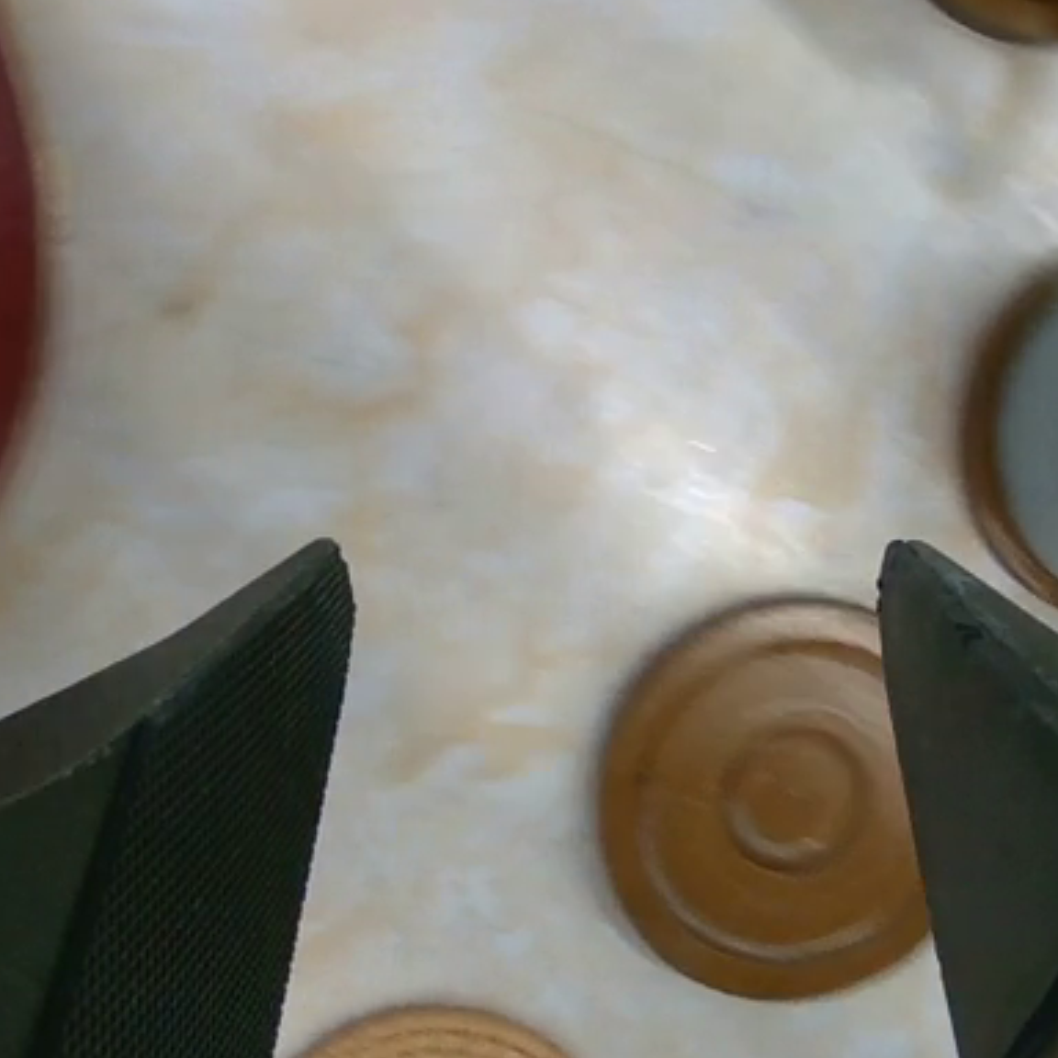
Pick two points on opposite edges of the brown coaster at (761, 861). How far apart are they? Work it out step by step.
True size ≈ 10.6 cm
Edge pixels: (717, 617), (785, 996)
Size in pixels = √((785 − 717)² + (996 − 617)²) = 385 px
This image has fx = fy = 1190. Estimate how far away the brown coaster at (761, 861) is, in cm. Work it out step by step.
Depth = focal length × true size ÷ size in pixels = 1190 × 10.6 ÷ 385 = 32.8 cm
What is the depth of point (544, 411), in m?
0.313
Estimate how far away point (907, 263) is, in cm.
32.2
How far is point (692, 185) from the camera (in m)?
0.314
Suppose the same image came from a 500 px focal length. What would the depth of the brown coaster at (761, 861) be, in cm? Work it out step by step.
Depth = focal length × true size ÷ size in pixels = 500 × 10.6 ÷ 385 = 13.8 cm
